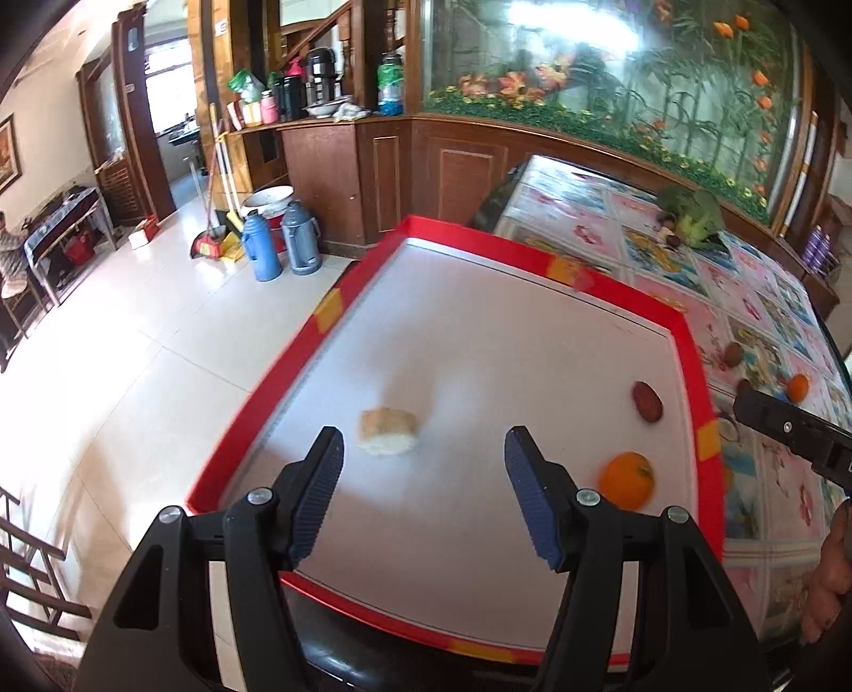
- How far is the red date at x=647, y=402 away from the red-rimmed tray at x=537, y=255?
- Around 14.1 centimetres, point to point.
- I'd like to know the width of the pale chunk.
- Around 2.8 centimetres across.
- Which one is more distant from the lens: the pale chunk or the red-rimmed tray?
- The red-rimmed tray, it's more distant.
